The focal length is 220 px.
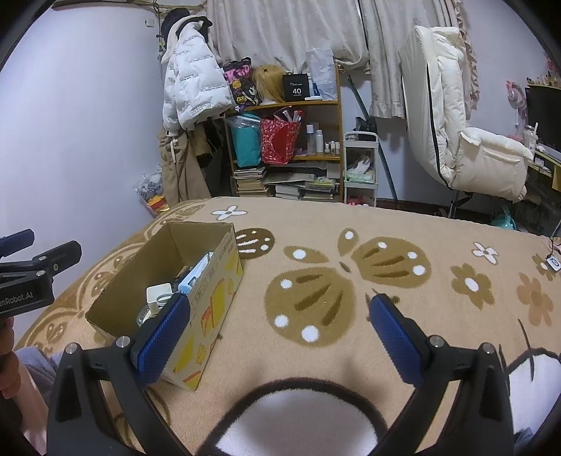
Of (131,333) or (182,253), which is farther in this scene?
(182,253)

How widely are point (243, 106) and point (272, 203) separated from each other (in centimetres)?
81.0

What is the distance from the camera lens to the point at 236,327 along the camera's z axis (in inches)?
11.87

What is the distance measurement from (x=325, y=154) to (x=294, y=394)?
1.202m

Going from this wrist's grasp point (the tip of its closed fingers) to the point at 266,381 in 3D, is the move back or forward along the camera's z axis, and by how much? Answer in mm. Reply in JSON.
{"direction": "forward", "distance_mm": 97}

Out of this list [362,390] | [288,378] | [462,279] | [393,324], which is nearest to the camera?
[393,324]

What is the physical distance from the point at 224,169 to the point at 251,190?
0.861 ft

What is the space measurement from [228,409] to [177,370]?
0.082 meters

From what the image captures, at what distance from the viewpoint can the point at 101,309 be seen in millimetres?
212

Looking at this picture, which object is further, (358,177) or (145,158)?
(145,158)

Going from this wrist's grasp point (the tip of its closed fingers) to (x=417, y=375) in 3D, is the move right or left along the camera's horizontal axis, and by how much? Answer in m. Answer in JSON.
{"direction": "right", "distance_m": 0.049}

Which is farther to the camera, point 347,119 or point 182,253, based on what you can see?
point 347,119

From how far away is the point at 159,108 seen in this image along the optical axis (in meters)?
1.246

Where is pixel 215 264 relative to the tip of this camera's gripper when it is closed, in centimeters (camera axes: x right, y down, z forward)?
(-8.8, 0.6, 15.5)

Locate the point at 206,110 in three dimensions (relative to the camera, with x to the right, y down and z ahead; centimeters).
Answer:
(-34.1, -58.0, 86.1)

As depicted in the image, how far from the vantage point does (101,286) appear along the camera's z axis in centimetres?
38.5

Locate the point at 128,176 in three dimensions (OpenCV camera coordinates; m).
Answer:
(-1.002, -0.376, 1.145)

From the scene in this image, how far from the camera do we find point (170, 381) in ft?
0.660

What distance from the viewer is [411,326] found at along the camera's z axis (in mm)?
72

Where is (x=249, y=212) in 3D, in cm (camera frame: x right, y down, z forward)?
(-8.6, -6.1, 61.6)

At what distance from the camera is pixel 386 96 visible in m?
0.958

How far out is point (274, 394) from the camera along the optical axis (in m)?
0.209

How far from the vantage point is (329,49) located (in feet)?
2.791

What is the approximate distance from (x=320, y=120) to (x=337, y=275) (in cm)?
116.9

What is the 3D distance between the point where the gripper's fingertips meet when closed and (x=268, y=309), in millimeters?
216

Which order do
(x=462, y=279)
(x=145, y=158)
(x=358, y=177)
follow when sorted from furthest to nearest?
1. (x=145, y=158)
2. (x=358, y=177)
3. (x=462, y=279)

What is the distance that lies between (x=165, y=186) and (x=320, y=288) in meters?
1.266
